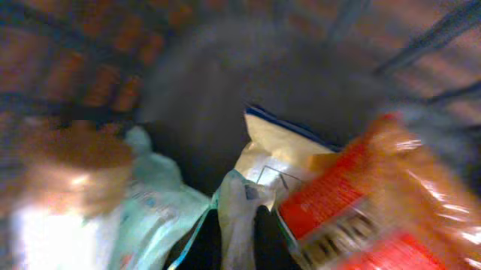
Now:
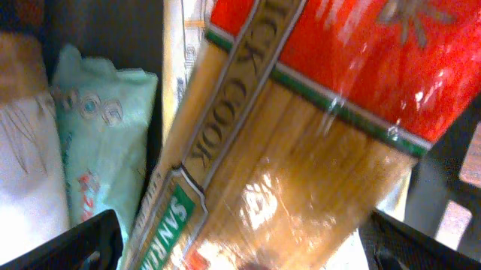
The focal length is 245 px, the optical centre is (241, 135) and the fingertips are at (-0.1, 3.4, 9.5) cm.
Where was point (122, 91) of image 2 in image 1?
[181, 200]
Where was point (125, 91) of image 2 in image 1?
[184, 200]
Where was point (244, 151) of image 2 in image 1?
out of view
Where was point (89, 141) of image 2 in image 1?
[140, 230]
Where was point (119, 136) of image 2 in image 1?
[168, 234]
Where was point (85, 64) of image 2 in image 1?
[154, 158]
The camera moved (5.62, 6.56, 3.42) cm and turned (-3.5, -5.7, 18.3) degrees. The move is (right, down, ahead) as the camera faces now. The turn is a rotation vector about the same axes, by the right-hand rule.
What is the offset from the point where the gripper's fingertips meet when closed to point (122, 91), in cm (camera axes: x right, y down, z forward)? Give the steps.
Match in image 1: (181, 200)
Lens distortion: small
With the camera's turn undone = (181, 200) rotated by (3.5, 5.7, -18.3) degrees = (227, 195)
Parallax in x = 227 - 122 = 105 px
Pixels from centre = 227 - 241 = -14 px
Depth = (focal length * move right - pixels from centre * move ahead) / parallax = (245 * 5.62 - (-14) * 3.42) / 105 = (1376.9 - (-47.88)) / 105 = 1424.78 / 105 = 13.6 cm
Right of the camera = (x - centre x) * depth / focal length = (122 - 241) * 13.6 / 245 = -6.6 cm
Down from the camera = (y - centre y) * depth / focal length = (91 - 135) * 13.6 / 245 = -2.4 cm
Offset = (right, down, depth) - fingertips = (-6.6, -2.4, 13.6) - (-0.1, 3.4, 9.5) = (-6.5, -5.8, 4.1) cm
Between the fingers? no
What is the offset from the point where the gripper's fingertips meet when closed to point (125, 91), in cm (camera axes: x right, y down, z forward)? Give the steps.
Match in image 1: (184, 200)
Lens distortion: small
With the camera's turn undone = (184, 200) rotated by (3.5, 5.7, -18.3) degrees = (230, 194)
Parallax in x = 230 - 125 = 105 px
Pixels from centre = 230 - 241 = -11 px
Depth = (focal length * move right - pixels from centre * move ahead) / parallax = (245 * 5.62 - (-11) * 3.42) / 105 = (1376.9 - (-37.62)) / 105 = 1414.52 / 105 = 13.5 cm
Right of the camera = (x - centre x) * depth / focal length = (125 - 241) * 13.5 / 245 = -6.4 cm
Down from the camera = (y - centre y) * depth / focal length = (91 - 135) * 13.5 / 245 = -2.4 cm
Offset = (right, down, depth) - fingertips = (-6.4, -2.4, 13.5) - (-0.1, 3.4, 9.5) = (-6.3, -5.8, 4.0) cm
Between the fingers? no
